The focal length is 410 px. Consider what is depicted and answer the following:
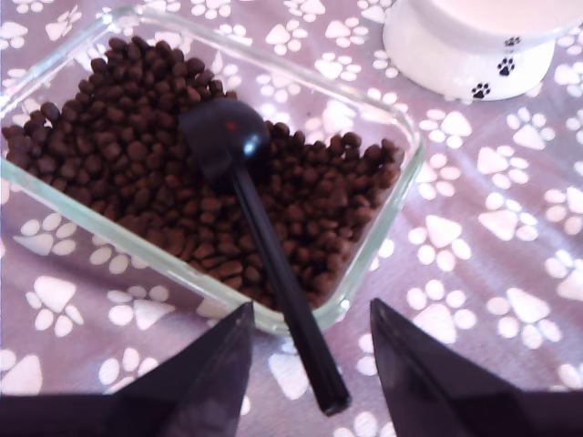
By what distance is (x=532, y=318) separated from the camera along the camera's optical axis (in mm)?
207

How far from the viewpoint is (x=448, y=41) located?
0.854 ft

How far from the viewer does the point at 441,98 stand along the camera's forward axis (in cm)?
28.2

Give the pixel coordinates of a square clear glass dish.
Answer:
(415, 146)

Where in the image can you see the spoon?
(273, 264)

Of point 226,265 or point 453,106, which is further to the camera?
point 453,106

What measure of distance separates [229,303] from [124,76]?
14.7cm

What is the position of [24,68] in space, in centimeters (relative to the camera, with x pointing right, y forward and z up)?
(-19.1, 28.9, 10.8)

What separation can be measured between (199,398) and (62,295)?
0.145 metres

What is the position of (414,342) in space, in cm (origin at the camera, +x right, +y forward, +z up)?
(2.8, 9.9, -2.8)

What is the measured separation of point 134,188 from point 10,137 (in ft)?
0.193

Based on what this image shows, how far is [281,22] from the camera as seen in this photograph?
318 millimetres

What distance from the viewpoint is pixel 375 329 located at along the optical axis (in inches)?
4.79

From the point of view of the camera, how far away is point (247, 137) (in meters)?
0.189

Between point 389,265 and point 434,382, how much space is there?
5.54 inches

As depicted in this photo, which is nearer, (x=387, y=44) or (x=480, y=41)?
(x=480, y=41)

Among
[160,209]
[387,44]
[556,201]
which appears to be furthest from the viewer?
[387,44]

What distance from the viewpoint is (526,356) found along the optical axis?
19.8cm

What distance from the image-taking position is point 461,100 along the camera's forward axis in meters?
0.282
